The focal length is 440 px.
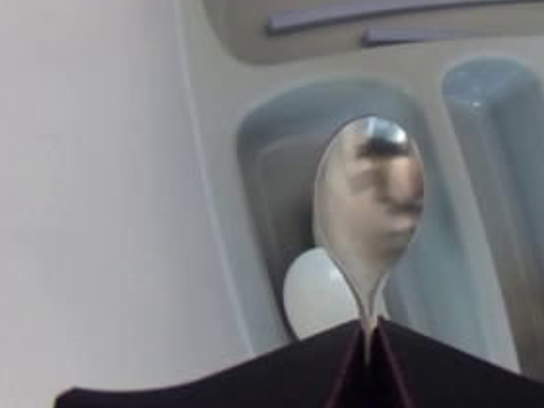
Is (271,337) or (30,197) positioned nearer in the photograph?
(271,337)

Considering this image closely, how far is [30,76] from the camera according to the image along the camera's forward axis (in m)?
0.157

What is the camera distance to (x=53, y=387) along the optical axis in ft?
0.450

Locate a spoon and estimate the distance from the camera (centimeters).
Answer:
(370, 199), 10.1 centimeters

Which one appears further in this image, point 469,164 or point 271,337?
point 469,164

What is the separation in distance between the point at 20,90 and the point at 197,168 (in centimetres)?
8.4

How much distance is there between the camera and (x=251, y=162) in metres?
0.151

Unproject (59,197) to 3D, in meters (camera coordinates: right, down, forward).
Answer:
(-0.080, -0.003, 0.151)

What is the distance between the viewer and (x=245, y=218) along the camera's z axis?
123 millimetres

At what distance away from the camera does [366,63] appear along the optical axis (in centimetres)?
13.0

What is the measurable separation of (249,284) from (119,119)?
0.275ft

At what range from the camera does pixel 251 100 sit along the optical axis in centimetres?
12.8

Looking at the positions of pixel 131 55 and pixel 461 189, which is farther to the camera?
pixel 131 55

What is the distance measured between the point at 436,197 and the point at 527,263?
59 millimetres

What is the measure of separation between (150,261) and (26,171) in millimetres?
61

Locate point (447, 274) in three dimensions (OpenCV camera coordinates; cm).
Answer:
(5.4, 2.2, 12.8)

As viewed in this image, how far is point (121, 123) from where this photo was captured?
15.8 centimetres

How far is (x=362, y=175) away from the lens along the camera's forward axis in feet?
0.334
